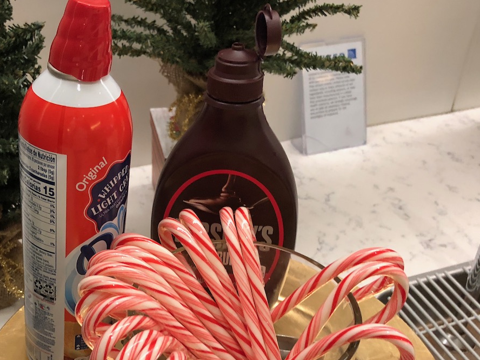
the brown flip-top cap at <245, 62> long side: 6 centimetres.
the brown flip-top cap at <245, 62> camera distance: 52 centimetres.
